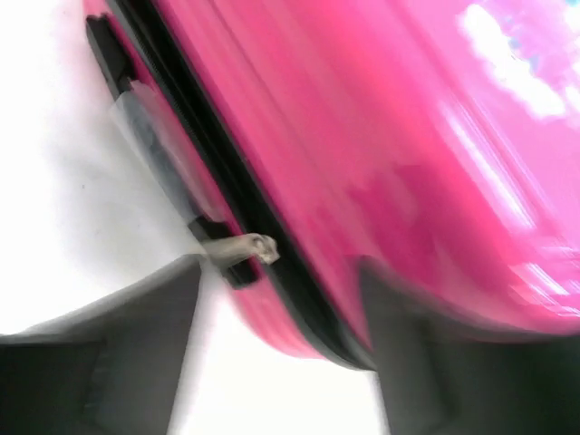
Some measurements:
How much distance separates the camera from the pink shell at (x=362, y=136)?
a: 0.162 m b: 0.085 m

a: 0.162 m

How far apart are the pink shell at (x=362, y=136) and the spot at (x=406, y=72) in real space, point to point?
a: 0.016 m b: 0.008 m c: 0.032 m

c: 0.032 m

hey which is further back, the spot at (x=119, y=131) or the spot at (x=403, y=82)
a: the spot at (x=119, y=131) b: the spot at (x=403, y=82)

a: the spot at (x=119, y=131)

